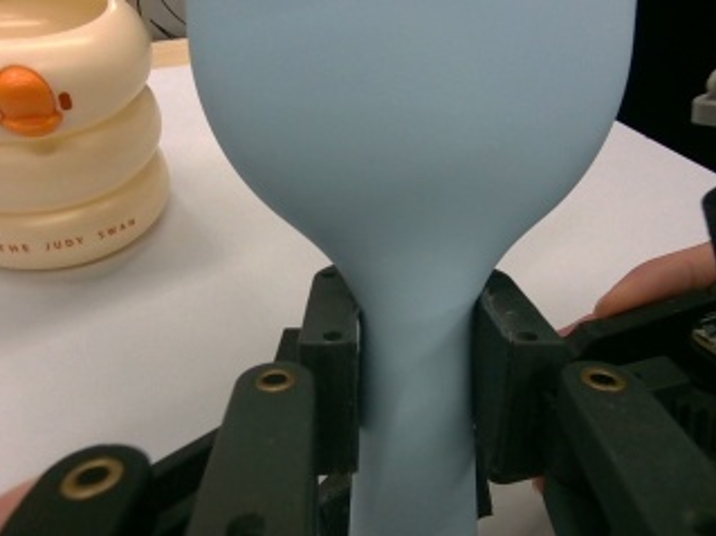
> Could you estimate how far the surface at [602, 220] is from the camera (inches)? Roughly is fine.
I'd estimate 13 in.
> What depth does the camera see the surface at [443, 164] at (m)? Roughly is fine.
About 0.07 m.
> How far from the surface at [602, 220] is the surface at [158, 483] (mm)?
Just about 328 mm.
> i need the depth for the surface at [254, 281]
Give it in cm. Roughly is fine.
I'd say 24 cm.
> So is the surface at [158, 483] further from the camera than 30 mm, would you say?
yes
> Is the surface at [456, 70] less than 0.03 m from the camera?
no
